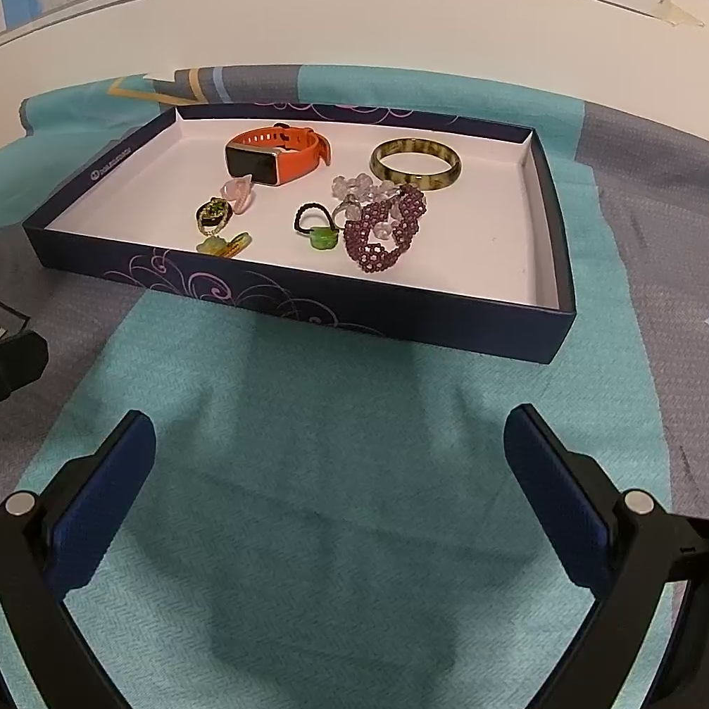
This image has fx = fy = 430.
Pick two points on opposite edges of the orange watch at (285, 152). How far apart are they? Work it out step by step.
True size: about 7.1 cm
Edges: (228, 167), (328, 141)
Size in the image = sqrt((328 - 228)^2 + (167 - 141)^2) = 103 px
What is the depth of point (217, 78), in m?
0.380
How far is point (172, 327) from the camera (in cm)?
19.4
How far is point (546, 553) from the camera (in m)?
0.110
